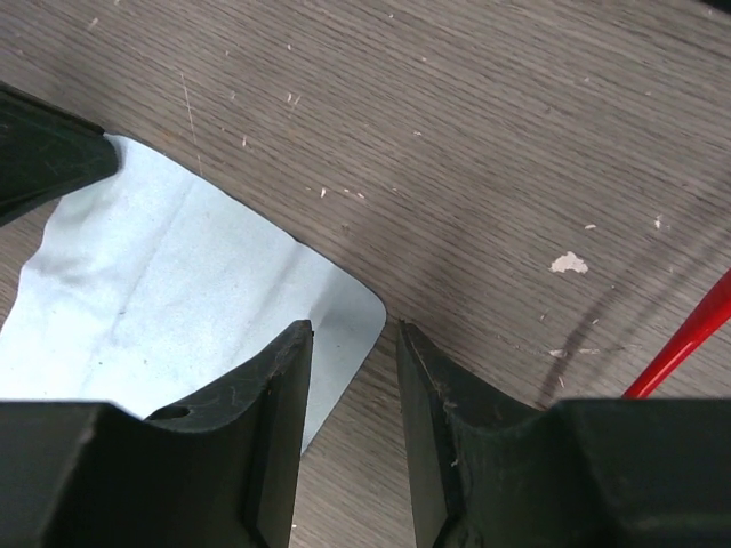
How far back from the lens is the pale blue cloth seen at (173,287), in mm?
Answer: Close to 170 mm.
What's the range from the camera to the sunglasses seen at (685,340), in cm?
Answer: About 10.5 cm from the camera.
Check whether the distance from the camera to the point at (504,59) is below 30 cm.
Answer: yes
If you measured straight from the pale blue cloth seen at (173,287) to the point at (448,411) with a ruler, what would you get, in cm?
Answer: The distance is about 12.9 cm.
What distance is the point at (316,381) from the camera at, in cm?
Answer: It's roughly 16.0 cm from the lens.
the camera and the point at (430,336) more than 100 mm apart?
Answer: yes
